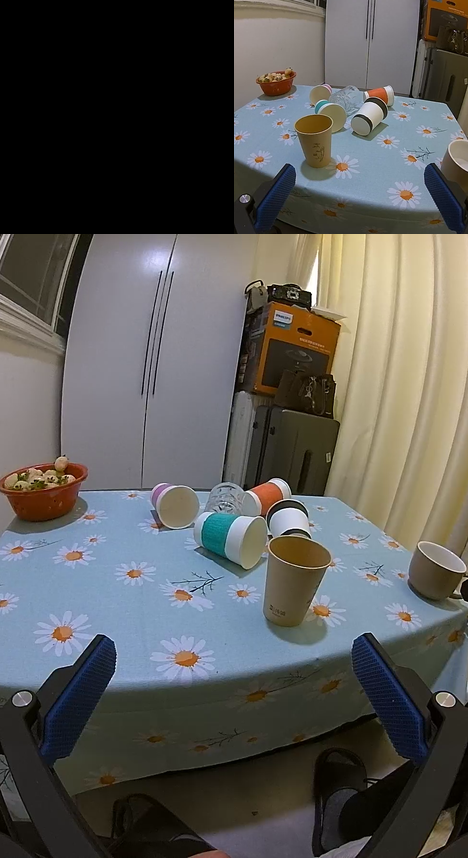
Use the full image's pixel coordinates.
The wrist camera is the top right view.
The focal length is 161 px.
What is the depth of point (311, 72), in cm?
160.3
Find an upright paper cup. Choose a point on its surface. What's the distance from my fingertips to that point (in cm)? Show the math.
Where the fingertips would meet: at (360, 165), depth: about 12.9 cm
Upright paper cup: at (314, 140), depth: about 25.7 cm
Forward = object depth - fingertip depth = 25.7 - 12.9 = 12.8 cm
Right of the fingertips: about -7.5 cm
Down from the fingertips: about -0.5 cm
Distance = sqrt(forward^2 + right^2 + down^2) = sqrt(12.8^2 + (-7.5)^2 + (-0.5)^2) = 14.8 cm
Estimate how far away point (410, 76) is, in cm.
165.3
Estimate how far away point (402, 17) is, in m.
1.358
